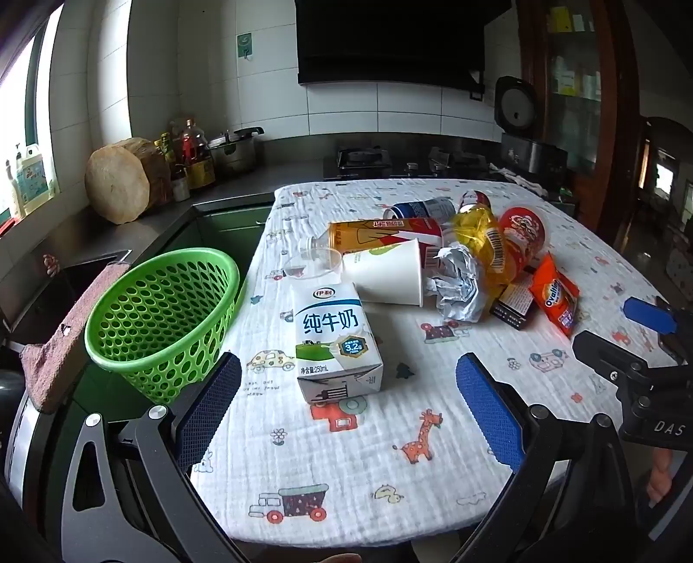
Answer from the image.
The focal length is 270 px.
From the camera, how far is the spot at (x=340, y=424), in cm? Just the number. 18.5
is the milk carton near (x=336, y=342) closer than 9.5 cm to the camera no
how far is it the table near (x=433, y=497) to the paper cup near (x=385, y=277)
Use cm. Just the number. 20.3
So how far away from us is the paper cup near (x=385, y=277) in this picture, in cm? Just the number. 26.3
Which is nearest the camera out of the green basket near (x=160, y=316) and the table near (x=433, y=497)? table
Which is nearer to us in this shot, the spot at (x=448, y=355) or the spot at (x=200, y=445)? spot at (x=200, y=445)
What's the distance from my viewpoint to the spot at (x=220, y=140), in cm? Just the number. 88.6
